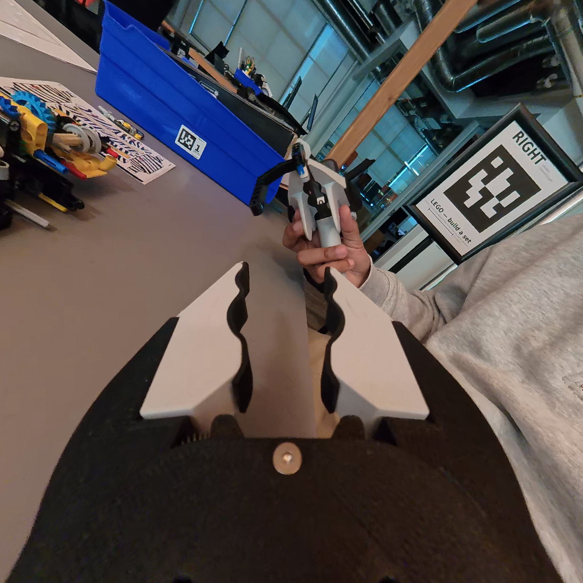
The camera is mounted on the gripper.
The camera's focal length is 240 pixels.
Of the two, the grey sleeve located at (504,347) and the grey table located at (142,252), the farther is the grey sleeve.
